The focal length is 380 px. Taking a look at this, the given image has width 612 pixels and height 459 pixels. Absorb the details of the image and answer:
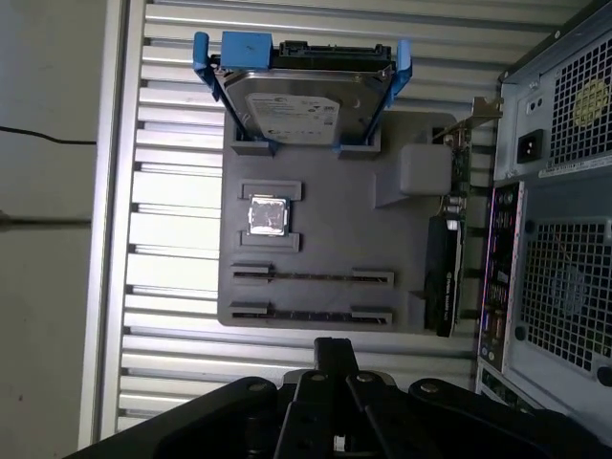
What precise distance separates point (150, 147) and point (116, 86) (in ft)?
0.217

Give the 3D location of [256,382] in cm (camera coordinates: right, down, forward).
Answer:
(-1.4, 4.2, 10.7)

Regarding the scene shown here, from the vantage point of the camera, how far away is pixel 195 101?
14.06 inches

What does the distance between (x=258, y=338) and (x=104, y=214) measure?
0.187 metres

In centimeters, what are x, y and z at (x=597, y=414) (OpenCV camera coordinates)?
(16.3, 10.1, 21.0)

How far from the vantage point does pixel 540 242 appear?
0.889 ft

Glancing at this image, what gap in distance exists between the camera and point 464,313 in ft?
1.179

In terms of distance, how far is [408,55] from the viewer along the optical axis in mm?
192

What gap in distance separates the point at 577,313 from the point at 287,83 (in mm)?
224

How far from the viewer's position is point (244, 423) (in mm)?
97

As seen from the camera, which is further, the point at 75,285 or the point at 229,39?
the point at 75,285

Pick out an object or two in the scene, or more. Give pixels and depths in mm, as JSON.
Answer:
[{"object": "dark expansion card", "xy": [448, 277], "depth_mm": 279}, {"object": "small processor chip", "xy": [269, 216], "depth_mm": 339}]

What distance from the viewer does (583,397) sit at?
0.221m

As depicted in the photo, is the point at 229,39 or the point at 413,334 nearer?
the point at 229,39

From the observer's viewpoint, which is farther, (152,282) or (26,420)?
(26,420)

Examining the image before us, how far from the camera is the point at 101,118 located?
1.169ft

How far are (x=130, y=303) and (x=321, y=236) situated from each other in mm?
194

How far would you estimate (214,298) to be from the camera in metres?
0.359
